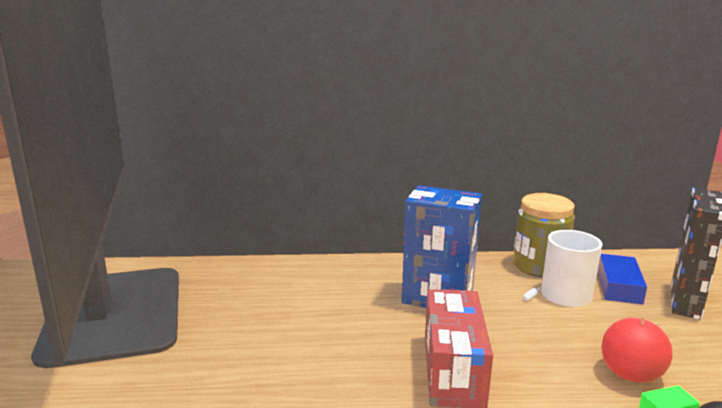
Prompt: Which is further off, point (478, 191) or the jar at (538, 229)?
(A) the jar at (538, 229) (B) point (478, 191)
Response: (B)

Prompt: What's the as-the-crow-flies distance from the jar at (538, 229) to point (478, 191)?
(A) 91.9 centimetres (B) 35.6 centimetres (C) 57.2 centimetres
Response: (B)

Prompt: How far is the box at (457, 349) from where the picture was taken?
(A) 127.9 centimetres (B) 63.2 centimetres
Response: (B)

